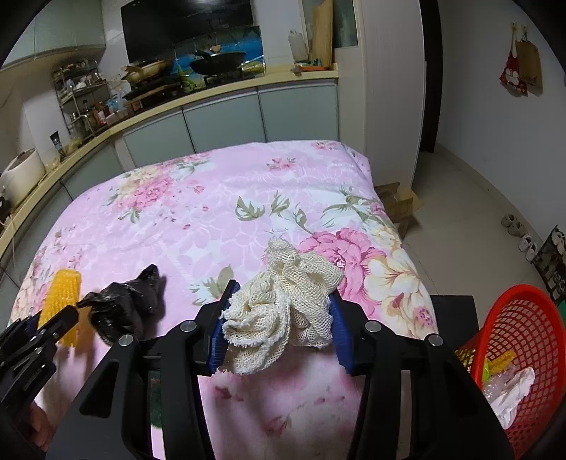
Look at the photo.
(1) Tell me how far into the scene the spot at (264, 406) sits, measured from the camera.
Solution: 3.9 inches.
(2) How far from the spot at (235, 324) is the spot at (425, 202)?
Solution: ~60.3 inches
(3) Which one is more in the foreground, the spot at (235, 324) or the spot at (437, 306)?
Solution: It looks like the spot at (235, 324) is nearer.
